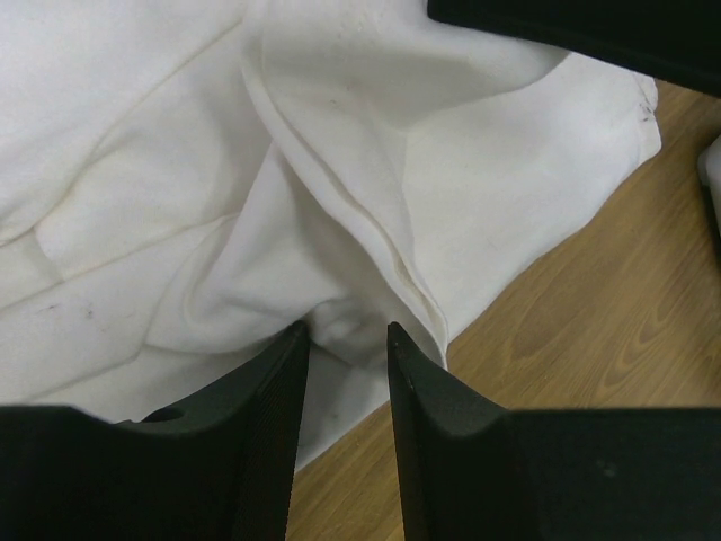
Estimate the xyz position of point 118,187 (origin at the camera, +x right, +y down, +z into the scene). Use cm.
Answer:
(-6.3, -2.3, 11.3)

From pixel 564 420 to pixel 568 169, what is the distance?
18.1 cm

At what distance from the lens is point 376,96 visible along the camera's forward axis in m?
0.131

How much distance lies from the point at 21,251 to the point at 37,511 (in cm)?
9.7

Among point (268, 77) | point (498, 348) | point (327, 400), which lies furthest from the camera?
point (498, 348)

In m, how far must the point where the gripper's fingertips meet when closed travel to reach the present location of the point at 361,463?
0.060

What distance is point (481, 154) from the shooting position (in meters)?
0.169

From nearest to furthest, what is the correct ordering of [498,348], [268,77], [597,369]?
[268,77]
[498,348]
[597,369]

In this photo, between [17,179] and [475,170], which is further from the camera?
[475,170]

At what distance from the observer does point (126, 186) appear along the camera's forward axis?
0.376 feet

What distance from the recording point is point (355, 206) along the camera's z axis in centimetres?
13.5

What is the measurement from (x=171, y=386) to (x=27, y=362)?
0.118 feet

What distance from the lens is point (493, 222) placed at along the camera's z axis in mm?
171

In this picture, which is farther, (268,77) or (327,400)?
(327,400)

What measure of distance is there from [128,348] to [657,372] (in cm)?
31.0

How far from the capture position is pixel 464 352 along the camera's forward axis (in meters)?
0.196

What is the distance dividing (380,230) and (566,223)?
9.4cm

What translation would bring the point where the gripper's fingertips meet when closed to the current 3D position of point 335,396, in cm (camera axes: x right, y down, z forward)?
(-0.3, 2.3, 0.3)

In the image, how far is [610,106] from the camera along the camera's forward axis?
208 mm

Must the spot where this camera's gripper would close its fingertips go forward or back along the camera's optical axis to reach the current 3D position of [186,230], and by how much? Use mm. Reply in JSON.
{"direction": "back", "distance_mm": 27}

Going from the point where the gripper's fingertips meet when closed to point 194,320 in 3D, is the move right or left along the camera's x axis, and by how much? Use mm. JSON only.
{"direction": "left", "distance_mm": 39}

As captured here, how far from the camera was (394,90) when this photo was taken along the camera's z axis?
128 millimetres

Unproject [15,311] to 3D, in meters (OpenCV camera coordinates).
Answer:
(-0.082, 0.008, 0.102)

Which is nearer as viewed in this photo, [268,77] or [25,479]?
[25,479]

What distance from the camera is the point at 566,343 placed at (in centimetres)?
23.4

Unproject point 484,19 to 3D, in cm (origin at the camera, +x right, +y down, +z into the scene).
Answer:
(2.5, -5.2, 8.8)

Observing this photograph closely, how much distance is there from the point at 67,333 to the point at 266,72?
88 millimetres
